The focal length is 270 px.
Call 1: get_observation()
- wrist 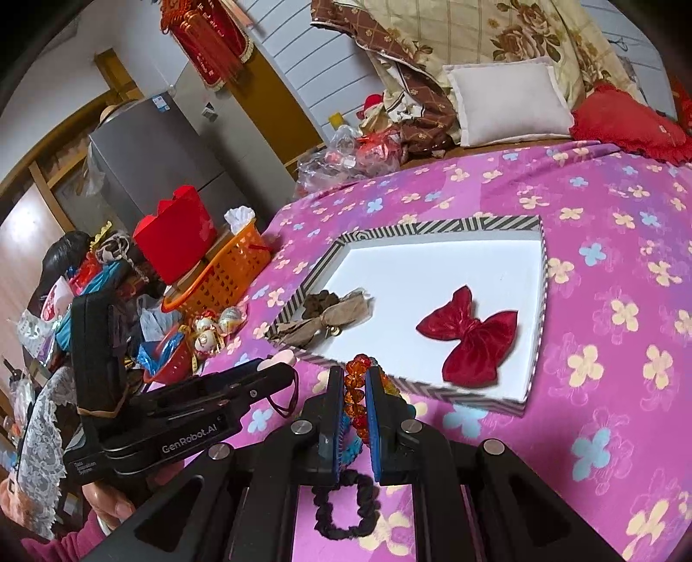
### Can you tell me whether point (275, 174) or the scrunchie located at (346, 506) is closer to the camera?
scrunchie located at (346, 506)

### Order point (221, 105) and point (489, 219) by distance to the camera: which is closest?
point (489, 219)

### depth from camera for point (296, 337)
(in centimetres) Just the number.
33.2

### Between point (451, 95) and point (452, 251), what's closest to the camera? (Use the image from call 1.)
point (452, 251)

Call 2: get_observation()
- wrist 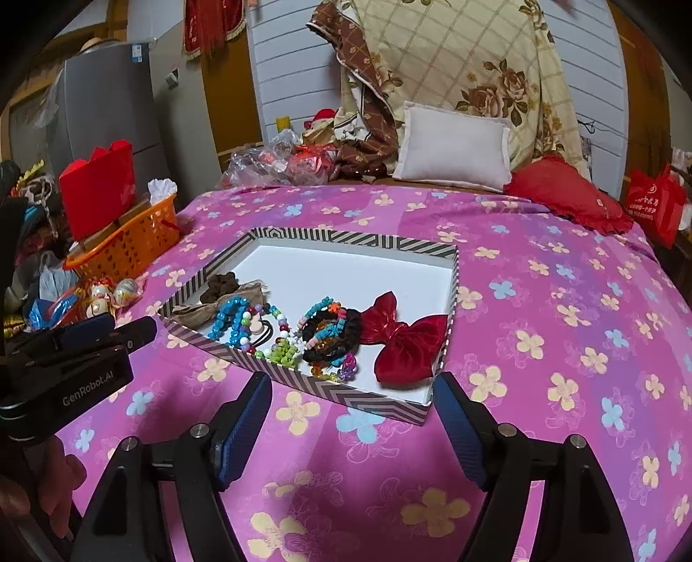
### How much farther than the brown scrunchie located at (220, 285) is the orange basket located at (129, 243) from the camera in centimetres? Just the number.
8.1

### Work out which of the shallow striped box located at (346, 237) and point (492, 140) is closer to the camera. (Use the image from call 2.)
shallow striped box located at (346, 237)

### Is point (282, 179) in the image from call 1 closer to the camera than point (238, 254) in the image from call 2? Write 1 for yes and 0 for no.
0

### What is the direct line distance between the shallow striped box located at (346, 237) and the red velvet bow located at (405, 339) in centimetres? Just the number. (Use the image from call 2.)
19.7

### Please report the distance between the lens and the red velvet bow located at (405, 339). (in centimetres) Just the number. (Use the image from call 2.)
22.6

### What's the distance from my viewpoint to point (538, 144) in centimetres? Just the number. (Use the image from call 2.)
65.6

